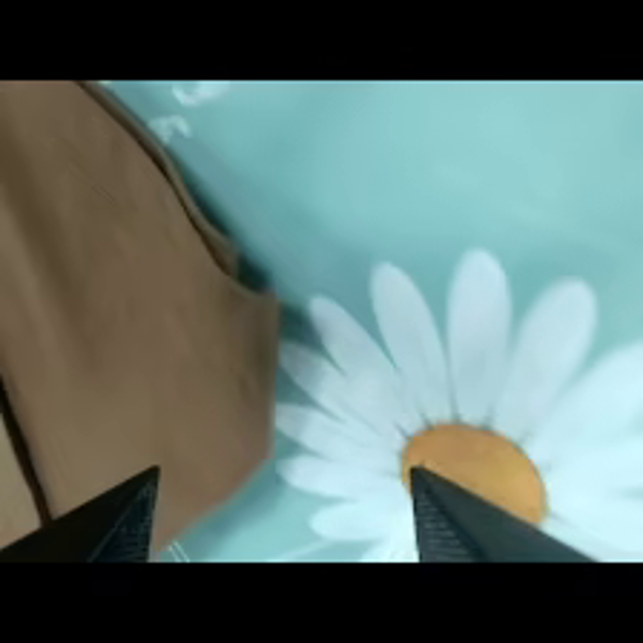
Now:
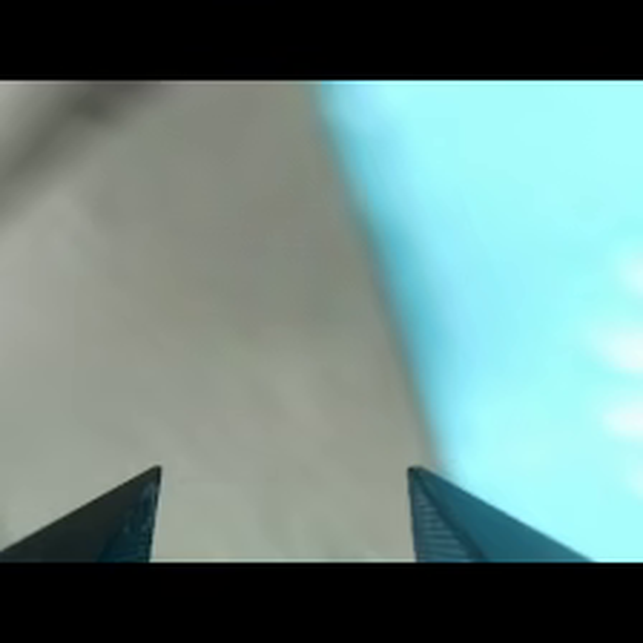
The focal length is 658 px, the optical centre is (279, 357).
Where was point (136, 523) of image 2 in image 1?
on the gripper
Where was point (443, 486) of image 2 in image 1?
on the gripper
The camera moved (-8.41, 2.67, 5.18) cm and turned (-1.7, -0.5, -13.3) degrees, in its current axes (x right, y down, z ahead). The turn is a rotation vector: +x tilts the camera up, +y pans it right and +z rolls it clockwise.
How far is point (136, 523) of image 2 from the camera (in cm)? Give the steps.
In image 1: it moves with the camera, so can't triangulate
Depth by eye ≈ 16.9 cm
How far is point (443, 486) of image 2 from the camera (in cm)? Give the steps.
In image 1: it moves with the camera, so can't triangulate
Depth by eye ≈ 17.7 cm
